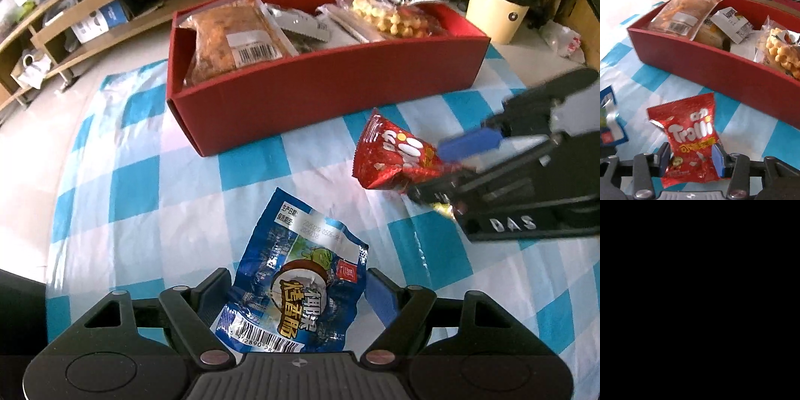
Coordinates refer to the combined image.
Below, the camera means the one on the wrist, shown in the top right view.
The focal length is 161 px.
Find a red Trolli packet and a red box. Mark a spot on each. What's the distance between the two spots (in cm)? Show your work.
Red Trolli packet: at (689, 123), depth ≈ 13.8 cm
Red box: at (732, 71), depth ≈ 16.7 cm
Gap across the image ≈ 7.0 cm
Depth gap = 16.7 − 13.8 = 2.9 cm
Total distance = √(gap across the image² + depth gap²) = √(7.0² + 2.9²) = 7.6 cm
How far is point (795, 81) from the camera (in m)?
0.13
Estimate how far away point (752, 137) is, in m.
0.18
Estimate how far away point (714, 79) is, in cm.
19.5
